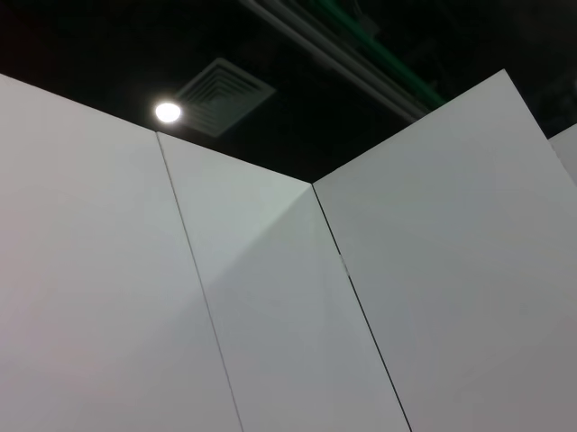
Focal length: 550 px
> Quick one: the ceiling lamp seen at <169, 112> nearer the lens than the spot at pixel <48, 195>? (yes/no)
No.
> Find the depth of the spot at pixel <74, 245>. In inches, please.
21.0 in.
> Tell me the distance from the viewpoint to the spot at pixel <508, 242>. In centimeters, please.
83.7 cm.
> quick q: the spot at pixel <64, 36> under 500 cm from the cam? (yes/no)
Yes.
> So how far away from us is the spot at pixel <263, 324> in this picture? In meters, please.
0.709 m.
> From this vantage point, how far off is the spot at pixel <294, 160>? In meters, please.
3.642 m.
